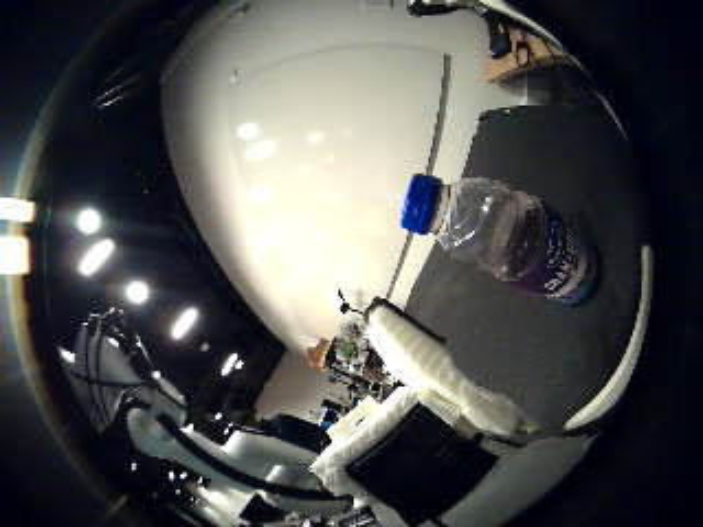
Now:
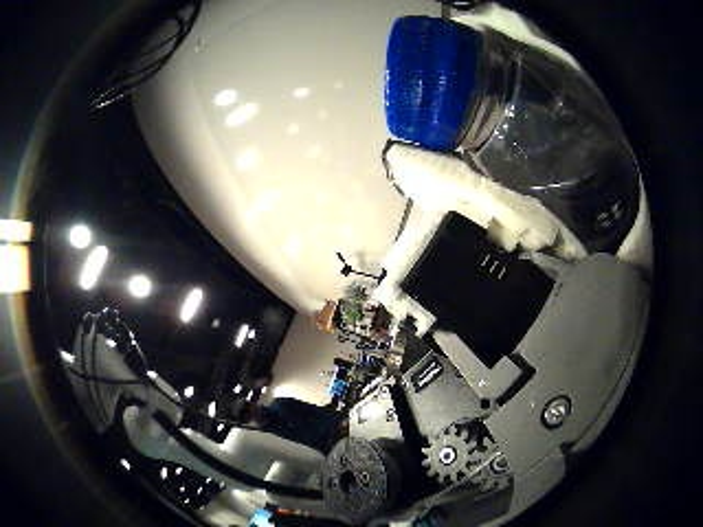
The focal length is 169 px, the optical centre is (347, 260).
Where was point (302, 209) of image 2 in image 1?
[307, 247]
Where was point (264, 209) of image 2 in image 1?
[272, 243]
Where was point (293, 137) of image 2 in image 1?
[308, 184]
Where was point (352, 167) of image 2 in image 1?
[356, 215]
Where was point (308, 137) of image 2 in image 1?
[321, 185]
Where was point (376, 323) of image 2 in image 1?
[370, 362]
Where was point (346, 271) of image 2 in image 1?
[344, 308]
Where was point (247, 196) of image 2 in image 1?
[257, 229]
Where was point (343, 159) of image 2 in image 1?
[350, 207]
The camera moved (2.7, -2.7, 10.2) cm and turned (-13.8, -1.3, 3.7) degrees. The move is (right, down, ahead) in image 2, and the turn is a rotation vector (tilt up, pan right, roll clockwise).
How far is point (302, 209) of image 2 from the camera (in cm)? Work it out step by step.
Match in image 1: (307, 247)
Lens distortion: small
Corrected for the turn = (307, 247) rotated by (13.8, 1.3, -3.7) degrees = (307, 207)
Parallax in x = 307 - 302 = 5 px, too small to triangulate
Estimated depth ≈ 120.0 cm
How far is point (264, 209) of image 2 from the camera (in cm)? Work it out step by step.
Match in image 1: (272, 243)
Lens distortion: too large to triangulate
Estimated depth ≈ 135.5 cm
